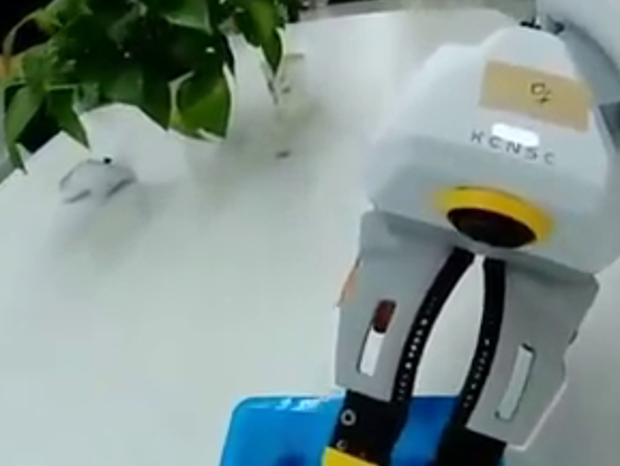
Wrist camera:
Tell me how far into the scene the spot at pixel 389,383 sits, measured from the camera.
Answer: 14.7cm
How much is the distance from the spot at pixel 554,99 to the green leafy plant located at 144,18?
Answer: 38.7cm
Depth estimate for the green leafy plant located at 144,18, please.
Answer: 36.6cm
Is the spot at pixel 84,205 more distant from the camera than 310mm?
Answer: Yes
